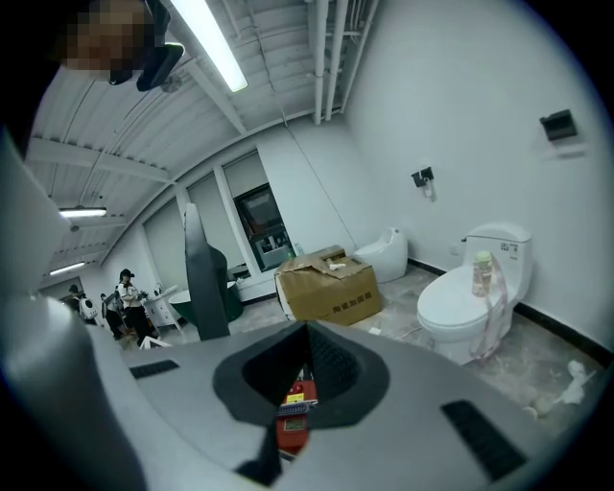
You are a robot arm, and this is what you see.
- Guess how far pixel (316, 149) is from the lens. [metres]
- 1.975 m
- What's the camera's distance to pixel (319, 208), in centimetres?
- 209.7 cm
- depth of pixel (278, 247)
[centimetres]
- 241.2 cm
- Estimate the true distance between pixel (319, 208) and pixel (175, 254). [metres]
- 2.967 m
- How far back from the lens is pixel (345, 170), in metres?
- 1.983 m
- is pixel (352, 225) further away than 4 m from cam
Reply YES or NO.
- NO
